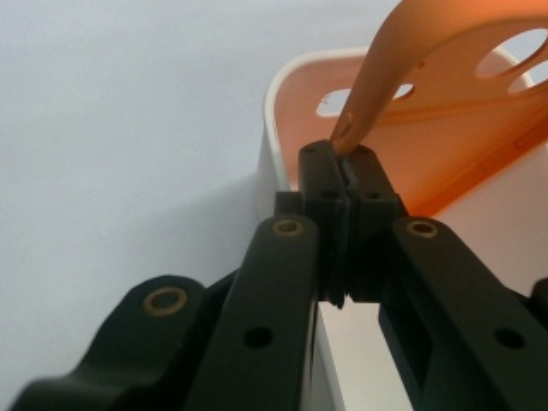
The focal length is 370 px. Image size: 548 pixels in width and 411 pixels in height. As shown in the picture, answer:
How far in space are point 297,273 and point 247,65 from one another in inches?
6.68

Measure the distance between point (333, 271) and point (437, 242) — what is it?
2.8 centimetres

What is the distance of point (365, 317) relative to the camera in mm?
189

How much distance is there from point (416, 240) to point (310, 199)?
1.05 inches

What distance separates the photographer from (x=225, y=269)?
0.188m

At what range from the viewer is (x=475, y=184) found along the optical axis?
0.150 meters

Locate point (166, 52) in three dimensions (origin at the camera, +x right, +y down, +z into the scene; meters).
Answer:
(-0.057, -0.083, 0.206)

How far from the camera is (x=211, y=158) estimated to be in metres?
0.198

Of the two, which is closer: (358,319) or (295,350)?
(295,350)

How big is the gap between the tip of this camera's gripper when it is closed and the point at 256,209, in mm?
91

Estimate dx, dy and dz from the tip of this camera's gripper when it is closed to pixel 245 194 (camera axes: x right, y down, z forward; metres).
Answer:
(-0.029, -0.001, 0.090)

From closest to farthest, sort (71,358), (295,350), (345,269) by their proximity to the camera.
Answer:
(295,350) < (345,269) < (71,358)

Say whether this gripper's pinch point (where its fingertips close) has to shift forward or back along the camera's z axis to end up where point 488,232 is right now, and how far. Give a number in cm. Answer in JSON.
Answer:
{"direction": "forward", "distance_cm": 4.5}

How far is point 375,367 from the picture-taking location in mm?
185

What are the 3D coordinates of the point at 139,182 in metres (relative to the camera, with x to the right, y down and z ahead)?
(-0.066, -0.011, 0.191)

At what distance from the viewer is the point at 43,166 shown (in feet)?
0.614

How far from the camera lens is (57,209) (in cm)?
18.4

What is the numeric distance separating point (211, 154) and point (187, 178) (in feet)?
0.058

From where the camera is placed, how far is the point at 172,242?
18.7 cm

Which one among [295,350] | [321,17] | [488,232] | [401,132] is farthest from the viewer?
[321,17]

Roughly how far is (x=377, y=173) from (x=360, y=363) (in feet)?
0.414

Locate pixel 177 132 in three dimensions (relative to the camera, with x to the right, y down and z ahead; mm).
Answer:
(-50, -38, 198)

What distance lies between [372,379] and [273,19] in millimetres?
205

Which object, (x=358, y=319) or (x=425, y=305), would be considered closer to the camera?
(x=425, y=305)

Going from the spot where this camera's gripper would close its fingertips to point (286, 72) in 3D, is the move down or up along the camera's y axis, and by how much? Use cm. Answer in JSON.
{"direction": "up", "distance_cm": 3.4}

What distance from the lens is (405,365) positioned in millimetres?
73

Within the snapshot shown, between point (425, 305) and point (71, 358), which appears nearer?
point (425, 305)
